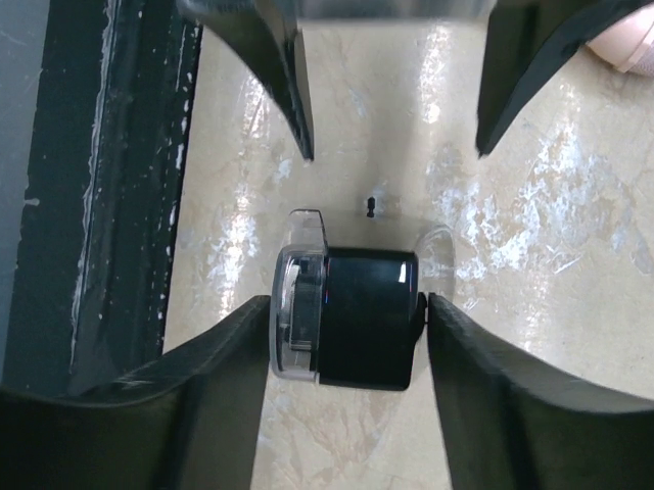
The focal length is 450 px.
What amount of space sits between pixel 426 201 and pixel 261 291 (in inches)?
5.28

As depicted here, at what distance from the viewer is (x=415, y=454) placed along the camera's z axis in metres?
0.308

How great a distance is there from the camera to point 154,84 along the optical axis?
32.8 centimetres

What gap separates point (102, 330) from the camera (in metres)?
0.330

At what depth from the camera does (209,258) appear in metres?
0.326

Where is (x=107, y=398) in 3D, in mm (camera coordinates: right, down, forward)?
(-33, 23, 68)

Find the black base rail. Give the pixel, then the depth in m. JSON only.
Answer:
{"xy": [115, 204], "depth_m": 0.330}

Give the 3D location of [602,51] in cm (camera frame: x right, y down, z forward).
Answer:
(17.8, -12.5, 27.6)

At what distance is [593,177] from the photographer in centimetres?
29.7

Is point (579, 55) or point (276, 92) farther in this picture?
point (579, 55)

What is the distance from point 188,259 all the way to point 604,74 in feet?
1.055

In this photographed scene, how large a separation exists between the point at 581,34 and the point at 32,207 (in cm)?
35.7

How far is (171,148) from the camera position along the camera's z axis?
32.7 cm

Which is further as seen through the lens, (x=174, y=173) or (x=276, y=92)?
(x=174, y=173)

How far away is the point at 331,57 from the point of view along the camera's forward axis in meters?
0.318

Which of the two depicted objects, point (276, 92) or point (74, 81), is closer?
point (276, 92)

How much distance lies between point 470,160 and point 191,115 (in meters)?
0.203

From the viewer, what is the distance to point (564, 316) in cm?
29.8
